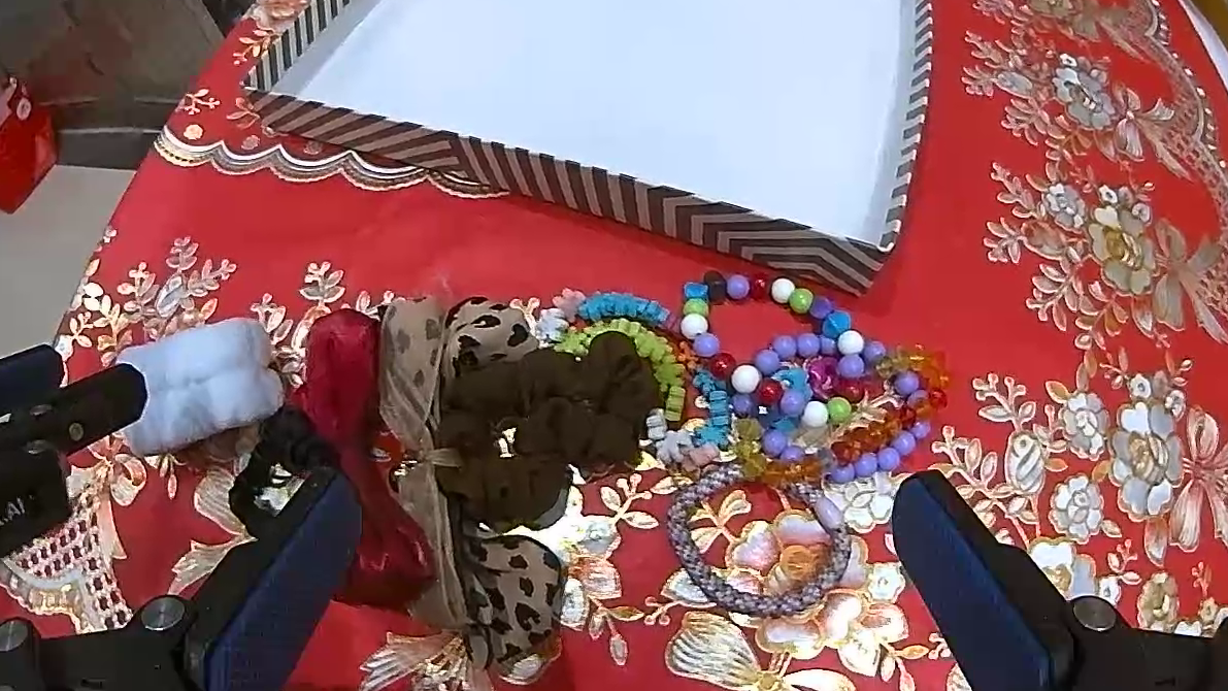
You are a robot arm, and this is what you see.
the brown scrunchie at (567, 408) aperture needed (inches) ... 2.0
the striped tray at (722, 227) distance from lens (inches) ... 9.2
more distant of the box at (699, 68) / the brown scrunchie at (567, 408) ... box
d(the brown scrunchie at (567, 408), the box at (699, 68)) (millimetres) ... 188
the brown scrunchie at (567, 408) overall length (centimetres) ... 7.1
